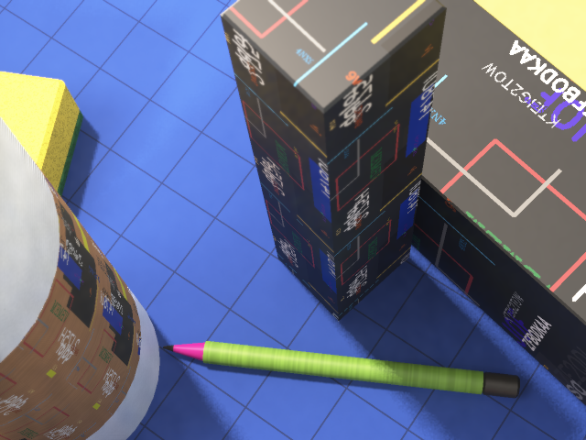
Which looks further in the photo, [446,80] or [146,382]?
[146,382]

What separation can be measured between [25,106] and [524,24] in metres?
0.858

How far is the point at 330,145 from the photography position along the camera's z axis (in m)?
0.267

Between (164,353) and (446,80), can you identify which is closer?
(446,80)

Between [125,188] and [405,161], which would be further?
[125,188]

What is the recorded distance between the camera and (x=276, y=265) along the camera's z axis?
0.445 metres

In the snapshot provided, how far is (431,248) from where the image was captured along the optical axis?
0.426m

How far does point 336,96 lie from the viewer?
24.8 centimetres

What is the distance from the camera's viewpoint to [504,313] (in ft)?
1.355

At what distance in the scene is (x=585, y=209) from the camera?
0.365 m

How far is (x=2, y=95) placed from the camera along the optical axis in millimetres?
443

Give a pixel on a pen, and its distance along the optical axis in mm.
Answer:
[352,368], 419 mm

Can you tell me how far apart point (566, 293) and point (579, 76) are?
0.859m

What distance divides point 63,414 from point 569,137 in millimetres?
204

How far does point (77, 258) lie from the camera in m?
0.307

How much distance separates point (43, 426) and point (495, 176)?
0.181 metres

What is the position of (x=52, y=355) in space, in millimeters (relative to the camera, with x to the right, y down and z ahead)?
(-71, 40, 304)

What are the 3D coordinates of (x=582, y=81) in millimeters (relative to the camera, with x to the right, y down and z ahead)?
(328, -157, 1159)
